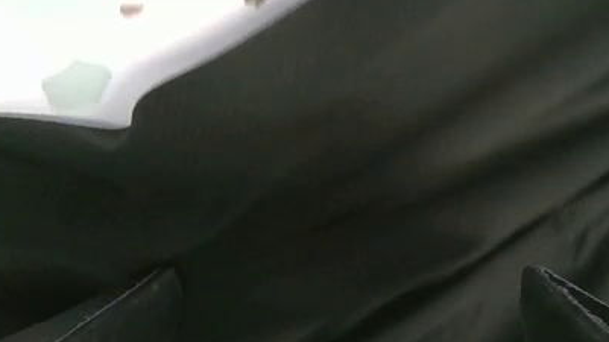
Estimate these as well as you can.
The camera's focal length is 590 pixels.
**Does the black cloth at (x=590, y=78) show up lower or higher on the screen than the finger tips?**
higher

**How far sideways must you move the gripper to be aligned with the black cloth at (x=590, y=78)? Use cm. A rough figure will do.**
7 centimeters to the right

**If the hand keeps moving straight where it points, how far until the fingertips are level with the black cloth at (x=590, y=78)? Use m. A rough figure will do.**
0.05 meters

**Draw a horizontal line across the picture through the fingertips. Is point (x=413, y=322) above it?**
no

